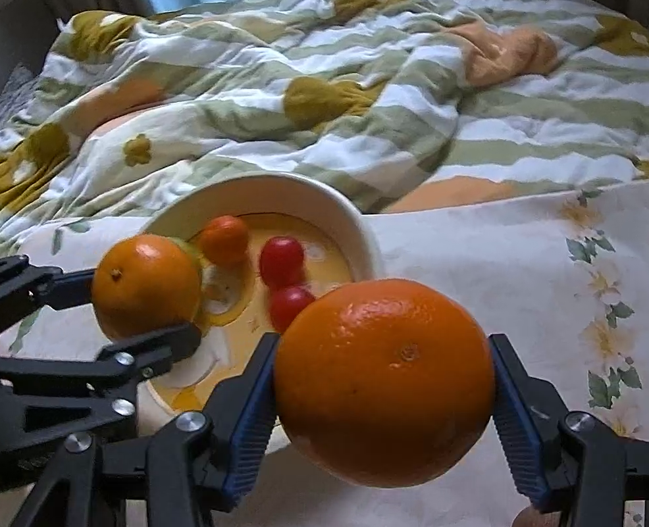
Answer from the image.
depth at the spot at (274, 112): 0.640 metres
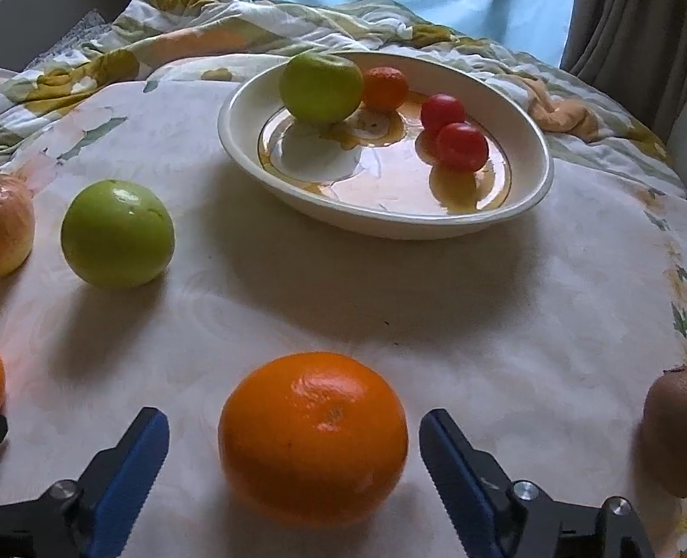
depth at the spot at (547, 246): 0.191 metres
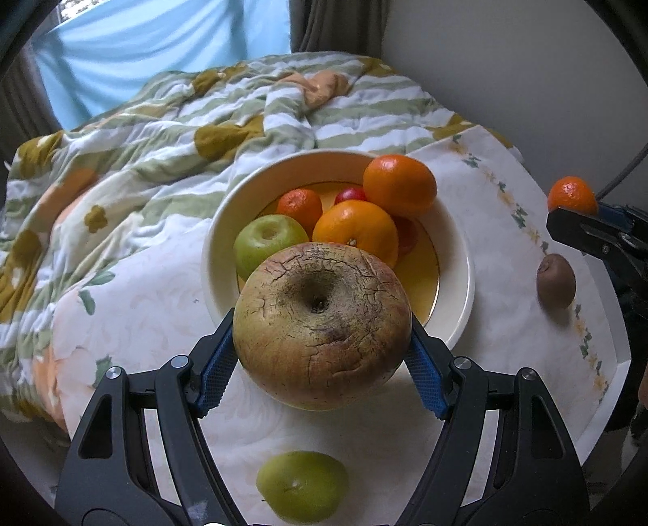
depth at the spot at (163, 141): 0.504 metres
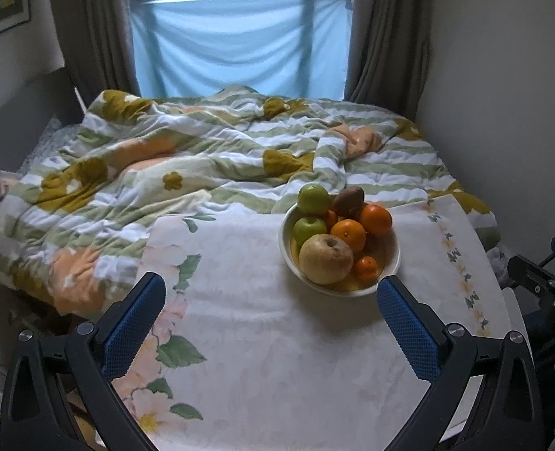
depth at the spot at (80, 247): 0.590 metres
